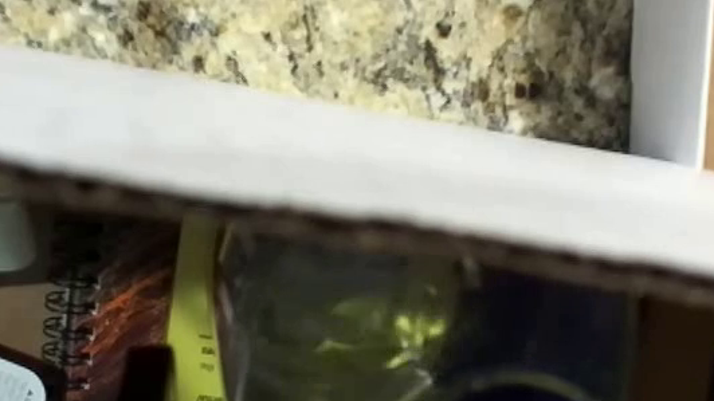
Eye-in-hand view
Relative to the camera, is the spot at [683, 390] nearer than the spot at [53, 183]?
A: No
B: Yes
A
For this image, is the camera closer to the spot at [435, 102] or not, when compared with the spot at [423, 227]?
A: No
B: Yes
A
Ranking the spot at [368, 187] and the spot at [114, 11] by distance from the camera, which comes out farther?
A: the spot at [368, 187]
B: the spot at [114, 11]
B
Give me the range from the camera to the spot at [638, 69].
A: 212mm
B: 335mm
B
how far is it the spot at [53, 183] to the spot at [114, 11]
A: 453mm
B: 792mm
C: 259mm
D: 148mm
C
